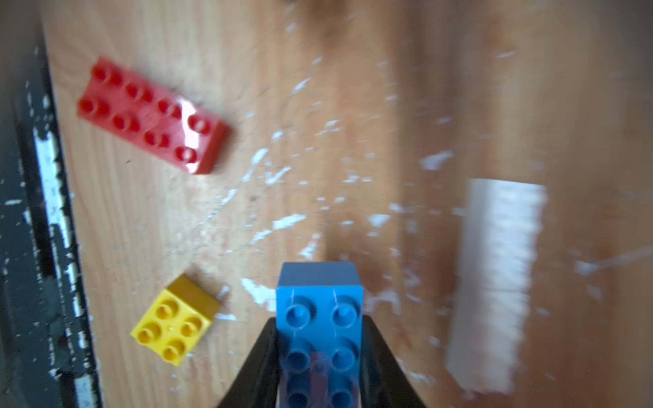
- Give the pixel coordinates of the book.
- This photo doesn't show any book.
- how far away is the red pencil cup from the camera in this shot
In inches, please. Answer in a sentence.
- I can't see the red pencil cup here.
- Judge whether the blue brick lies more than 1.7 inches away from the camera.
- yep
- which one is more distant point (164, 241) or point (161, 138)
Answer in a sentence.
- Of the pair point (164, 241) and point (161, 138), the one farther out is point (164, 241).
